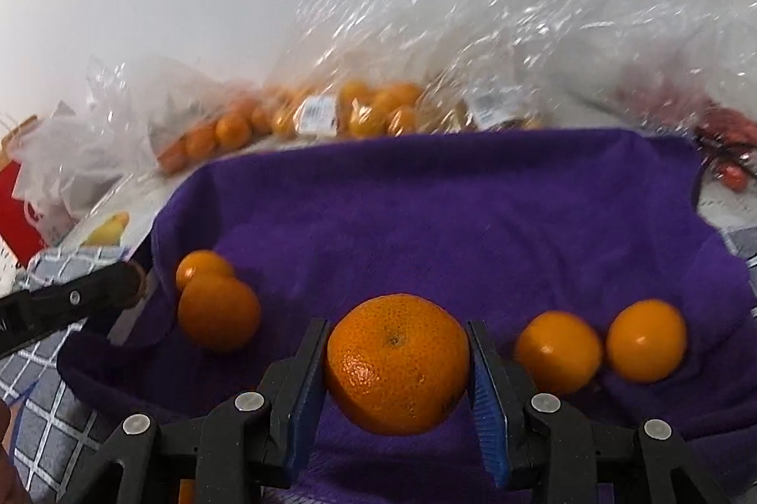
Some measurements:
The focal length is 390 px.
Q: The big orange located at <398, 354> width? Answer in a sentence.
A: The real-world width of the big orange located at <398, 354> is close to 1.5 inches.
Q: closer to camera: the purple cloth located at <500, 227> or the big orange located at <398, 354>? Answer in a sentence.
A: Comparing how far the purple cloth located at <500, 227> and the big orange located at <398, 354> are from the camera, the nearer is the big orange.
Q: From the purple cloth located at <500, 227>, how far is the big orange located at <398, 354>? Answer in a sentence.
A: The distance from the purple cloth located at <500, 227> to the big orange located at <398, 354> is 5.4 inches.
